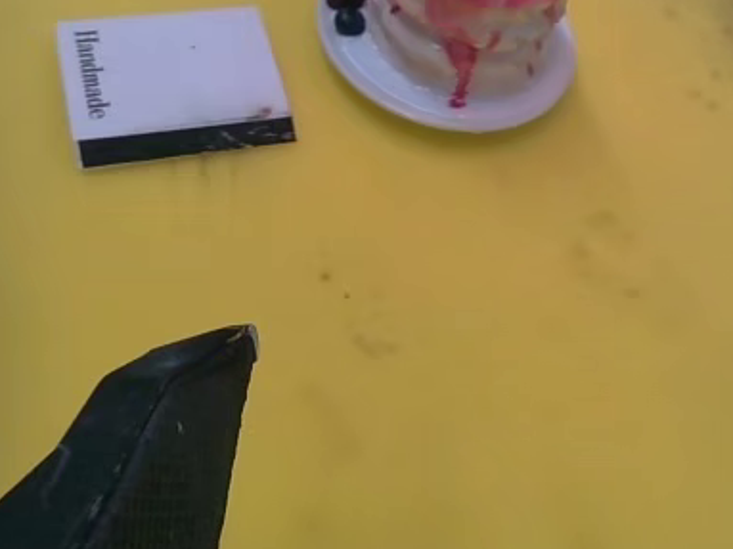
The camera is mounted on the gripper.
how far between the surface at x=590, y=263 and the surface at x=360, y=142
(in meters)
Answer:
0.111 m
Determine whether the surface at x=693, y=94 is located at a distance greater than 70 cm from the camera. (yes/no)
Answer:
no
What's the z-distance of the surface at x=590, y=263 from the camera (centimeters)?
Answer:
31.0 cm
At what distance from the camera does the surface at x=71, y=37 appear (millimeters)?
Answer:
319 mm
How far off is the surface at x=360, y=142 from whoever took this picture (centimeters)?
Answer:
32.2 cm
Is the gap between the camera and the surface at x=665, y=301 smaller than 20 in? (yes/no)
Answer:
yes
